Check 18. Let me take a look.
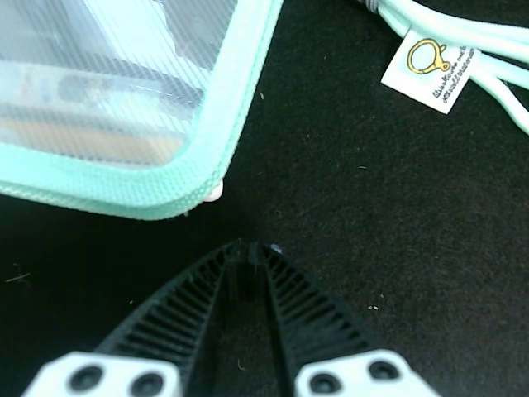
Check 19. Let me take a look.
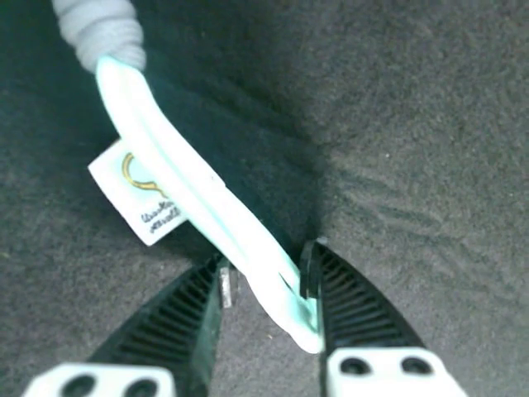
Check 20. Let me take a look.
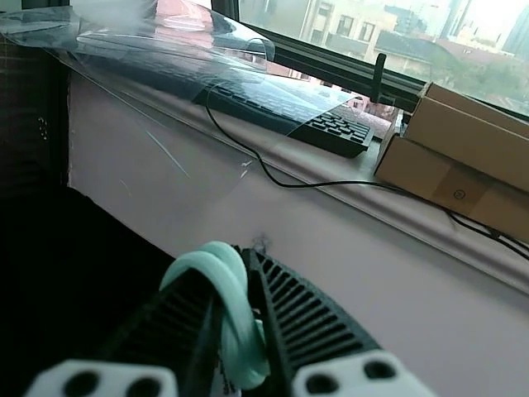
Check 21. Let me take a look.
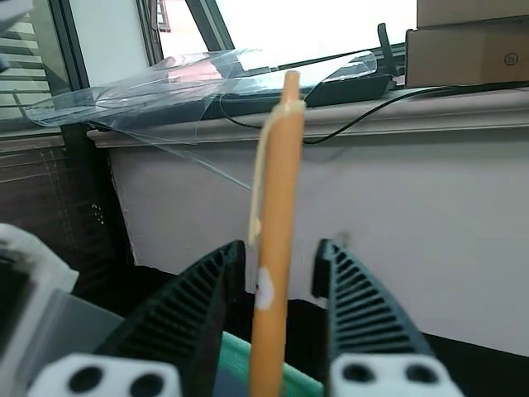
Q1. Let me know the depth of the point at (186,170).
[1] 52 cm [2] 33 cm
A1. 1

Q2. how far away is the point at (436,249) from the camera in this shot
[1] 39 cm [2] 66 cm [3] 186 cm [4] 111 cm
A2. 1

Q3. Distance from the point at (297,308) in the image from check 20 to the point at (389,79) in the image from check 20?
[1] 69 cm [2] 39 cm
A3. 1

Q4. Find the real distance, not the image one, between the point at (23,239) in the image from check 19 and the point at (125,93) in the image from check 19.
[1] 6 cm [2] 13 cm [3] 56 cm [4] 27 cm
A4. 1

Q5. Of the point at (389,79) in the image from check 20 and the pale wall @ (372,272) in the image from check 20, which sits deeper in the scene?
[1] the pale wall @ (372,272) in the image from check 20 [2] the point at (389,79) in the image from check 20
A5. 2

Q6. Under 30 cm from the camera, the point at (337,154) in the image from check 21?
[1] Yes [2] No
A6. 2

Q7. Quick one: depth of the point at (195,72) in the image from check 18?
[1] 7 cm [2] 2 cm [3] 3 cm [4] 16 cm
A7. 4

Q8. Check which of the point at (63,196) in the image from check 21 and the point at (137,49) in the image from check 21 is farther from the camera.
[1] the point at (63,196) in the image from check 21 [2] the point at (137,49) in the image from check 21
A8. 2

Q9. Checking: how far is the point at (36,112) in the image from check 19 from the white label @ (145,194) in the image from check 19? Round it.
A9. 4 cm

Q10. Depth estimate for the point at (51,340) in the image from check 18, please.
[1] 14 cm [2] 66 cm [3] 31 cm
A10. 1

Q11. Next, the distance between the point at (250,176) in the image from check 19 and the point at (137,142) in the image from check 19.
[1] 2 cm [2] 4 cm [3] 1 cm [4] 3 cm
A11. 2

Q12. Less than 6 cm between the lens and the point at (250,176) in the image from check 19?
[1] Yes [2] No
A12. 2

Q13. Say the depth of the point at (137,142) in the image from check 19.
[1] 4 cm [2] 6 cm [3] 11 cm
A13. 3

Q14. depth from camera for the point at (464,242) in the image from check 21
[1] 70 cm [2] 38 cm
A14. 2

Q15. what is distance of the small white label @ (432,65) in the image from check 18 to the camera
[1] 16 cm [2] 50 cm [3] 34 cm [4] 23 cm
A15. 1

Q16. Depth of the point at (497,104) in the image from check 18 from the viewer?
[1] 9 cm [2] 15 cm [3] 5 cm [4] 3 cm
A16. 2

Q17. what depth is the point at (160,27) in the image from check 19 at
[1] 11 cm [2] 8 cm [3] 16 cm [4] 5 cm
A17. 1

